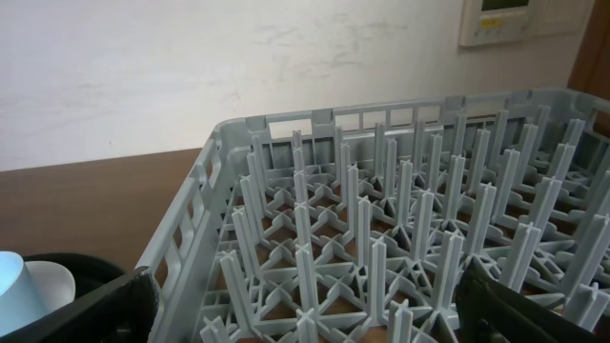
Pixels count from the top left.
**i need the depth for pixel (321, 50)
Roughly is fine.**
~558 millimetres

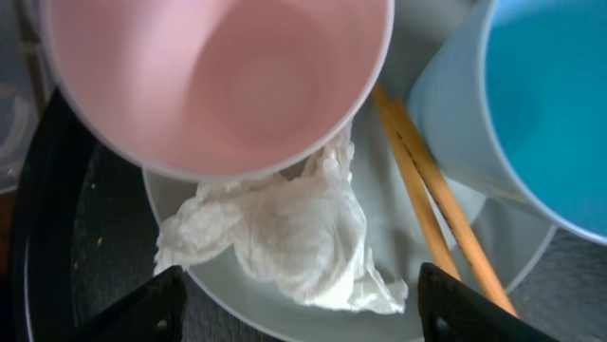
**i need the depth for pixel (428, 265)
Roughly is fine.**
~90 millimetres

